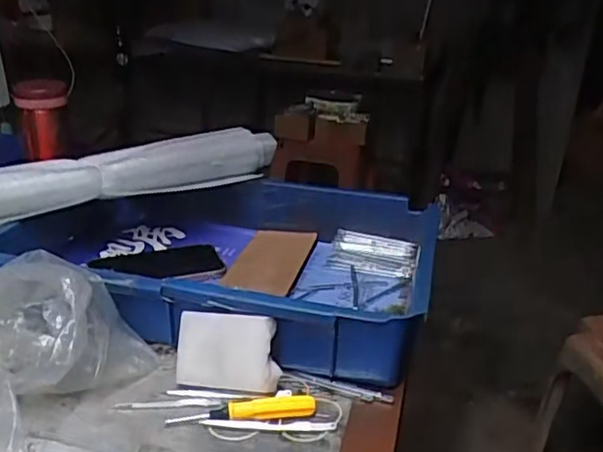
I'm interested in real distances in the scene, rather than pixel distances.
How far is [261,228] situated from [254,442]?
344 mm

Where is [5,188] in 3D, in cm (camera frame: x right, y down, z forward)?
(-28.9, -3.7, 57.9)

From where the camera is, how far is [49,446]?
0.439 m

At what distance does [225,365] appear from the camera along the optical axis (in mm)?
485

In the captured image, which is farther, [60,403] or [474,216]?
[474,216]

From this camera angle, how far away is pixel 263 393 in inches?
19.17

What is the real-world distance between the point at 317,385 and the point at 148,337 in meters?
0.158

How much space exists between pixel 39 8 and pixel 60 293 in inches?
65.37

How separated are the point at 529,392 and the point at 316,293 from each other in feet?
3.269

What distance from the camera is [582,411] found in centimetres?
141.3

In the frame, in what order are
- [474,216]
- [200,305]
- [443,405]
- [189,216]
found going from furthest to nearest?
[474,216] > [443,405] > [189,216] > [200,305]

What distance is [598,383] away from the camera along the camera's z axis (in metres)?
0.977

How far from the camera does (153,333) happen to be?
1.771 ft

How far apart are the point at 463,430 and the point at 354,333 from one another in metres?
0.996

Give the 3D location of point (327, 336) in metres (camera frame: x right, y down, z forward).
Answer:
(0.021, 0.089, 0.492)

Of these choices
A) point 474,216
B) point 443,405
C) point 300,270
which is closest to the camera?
point 300,270

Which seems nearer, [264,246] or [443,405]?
[264,246]

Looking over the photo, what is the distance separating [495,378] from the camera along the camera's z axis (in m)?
1.518

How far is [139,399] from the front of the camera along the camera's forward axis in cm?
49.2

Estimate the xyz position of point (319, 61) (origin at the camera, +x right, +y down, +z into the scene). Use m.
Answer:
(0.047, -0.447, 1.647)

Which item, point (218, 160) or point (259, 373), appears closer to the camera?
point (259, 373)

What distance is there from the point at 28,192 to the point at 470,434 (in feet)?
3.651

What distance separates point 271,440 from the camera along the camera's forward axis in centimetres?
45.6
